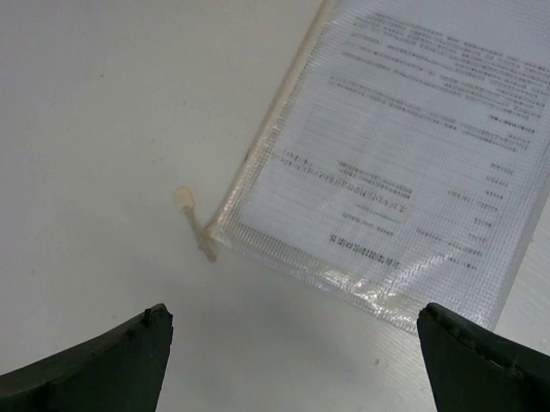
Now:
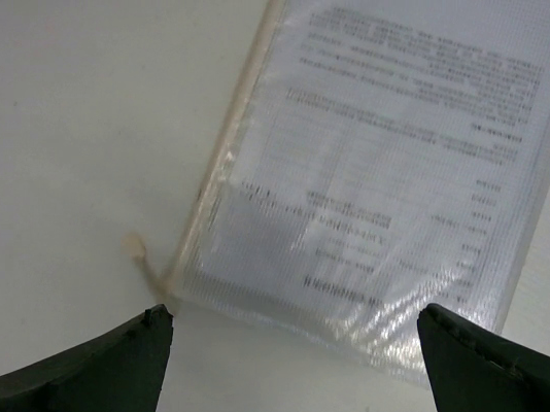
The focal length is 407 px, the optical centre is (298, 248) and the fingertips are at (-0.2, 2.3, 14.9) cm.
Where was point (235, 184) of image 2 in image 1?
[278, 152]
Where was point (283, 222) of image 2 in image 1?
[316, 187]
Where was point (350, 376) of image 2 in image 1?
[365, 328]
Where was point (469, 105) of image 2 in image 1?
[488, 99]
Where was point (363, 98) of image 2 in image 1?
[394, 87]
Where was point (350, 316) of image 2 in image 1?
[369, 273]
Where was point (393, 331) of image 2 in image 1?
[406, 290]
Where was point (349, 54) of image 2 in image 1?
[386, 51]
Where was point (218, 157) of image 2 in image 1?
[266, 127]
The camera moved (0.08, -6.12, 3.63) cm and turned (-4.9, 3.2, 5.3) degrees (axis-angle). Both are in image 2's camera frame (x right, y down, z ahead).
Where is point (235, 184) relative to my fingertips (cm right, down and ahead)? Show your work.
Match in image 1: (278, 152)
Lens distortion: small
With the camera's turn undone = (278, 152) rotated by (4.9, -3.2, -5.3) degrees = (244, 117)
Shift in y = 117 − 184 = -67 px
Pixels from centre = 117 − 248 = -131 px
Depth = (focal length × move down − pixels from centre × move ahead) ÷ shift = (407 × (-6.12) − (-131) × 3.63) ÷ (-67) = (-2490.84 − (-475.53)) ÷ (-67) = -2015.31 ÷ (-67) = 30.1 cm
Right of the camera = (x − centre x) × depth ÷ focal length = (235 − 298) × 30.1 ÷ 407 = -4.7 cm
Down from the camera = (y − centre y) × depth ÷ focal length = (184 − 248) × 30.1 ÷ 407 = -4.7 cm
From the fingertips = (right, down, depth) − fingertips = (-4.7, -4.7, 30.1) − (-0.2, 2.3, 14.9) = (-4.5, -7.0, 15.2) cm
Between the fingers? no
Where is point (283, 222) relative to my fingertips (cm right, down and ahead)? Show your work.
Match in image 1: (316, 187)
Lens distortion: small
With the camera's turn undone = (316, 187) rotated by (4.9, -3.2, -5.3) degrees = (286, 151)
Shift in y = 151 − 222 = -71 px
Pixels from centre = 151 − 248 = -97 px
Depth = (focal length × move down − pixels from centre × move ahead) ÷ shift = (407 × (-6.12) − (-97) × 3.63) ÷ (-71) = (-2490.84 − (-352.11)) ÷ (-71) = -2138.73 ÷ (-71) = 30.1 cm
Right of the camera = (x − centre x) × depth ÷ focal length = (283 − 298) × 30.1 ÷ 407 = -1.1 cm
Down from the camera = (y − centre y) × depth ÷ focal length = (222 − 248) × 30.1 ÷ 407 = -1.9 cm
From the fingertips = (right, down, depth) − fingertips = (-1.1, -1.9, 30.1) − (-0.2, 2.3, 14.9) = (-0.9, -4.2, 15.2) cm
Between the fingers? no
